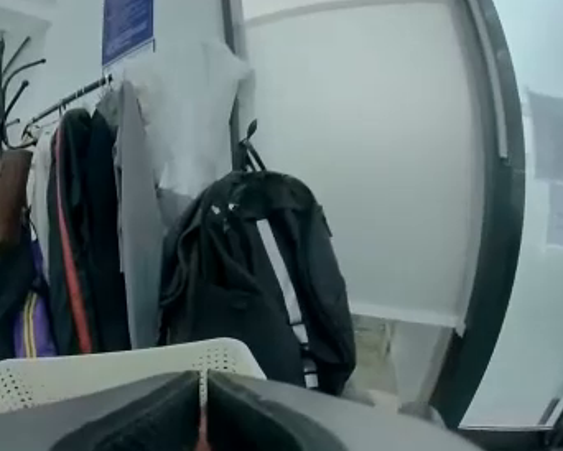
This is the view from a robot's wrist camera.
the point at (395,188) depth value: 89.7 cm
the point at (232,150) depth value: 57.2 cm
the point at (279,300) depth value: 45.9 cm
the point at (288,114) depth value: 96.1 cm
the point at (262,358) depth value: 37.7 cm
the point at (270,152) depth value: 99.4 cm
